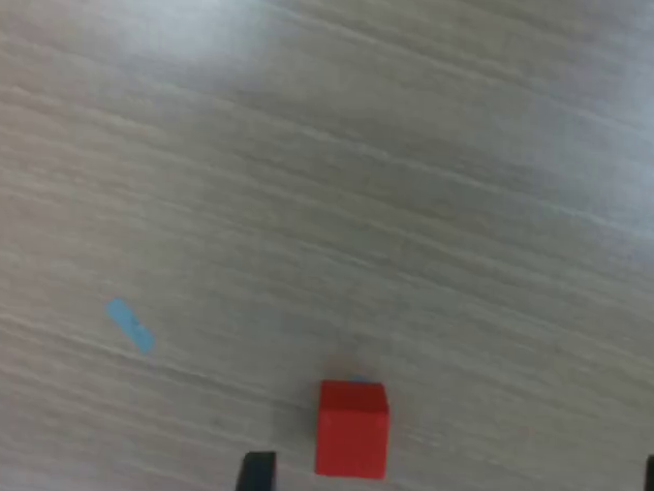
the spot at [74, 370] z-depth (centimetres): 24.7
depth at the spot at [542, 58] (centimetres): 22.7
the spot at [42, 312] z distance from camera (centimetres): 24.3
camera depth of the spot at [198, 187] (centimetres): 23.5
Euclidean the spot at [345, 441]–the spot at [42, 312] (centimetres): 12.4
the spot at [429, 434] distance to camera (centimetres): 25.2
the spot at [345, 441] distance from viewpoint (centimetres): 22.4
